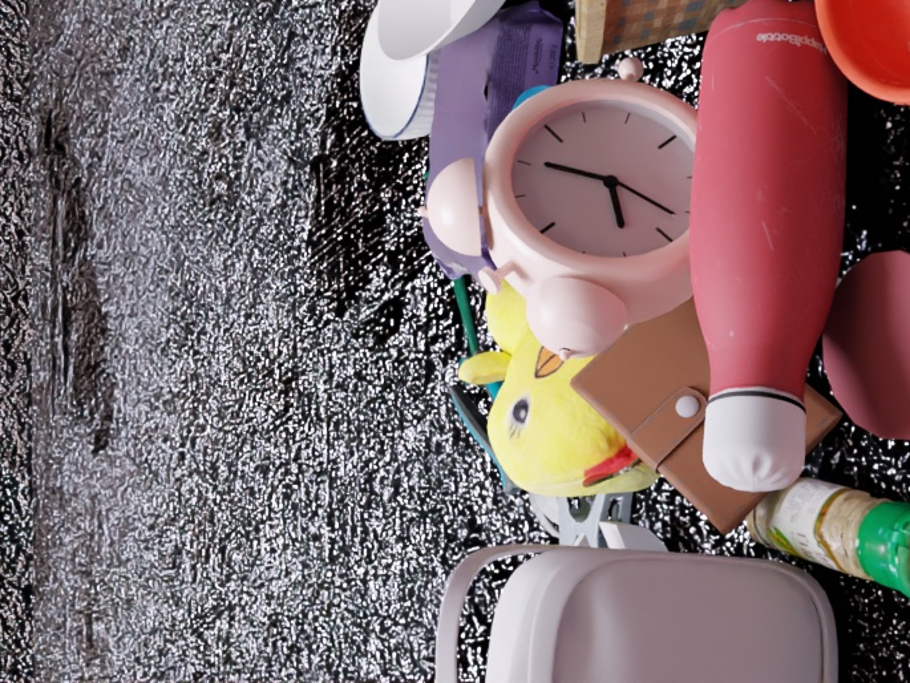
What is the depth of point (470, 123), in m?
0.847
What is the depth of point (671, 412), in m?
0.627
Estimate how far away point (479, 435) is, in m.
0.848
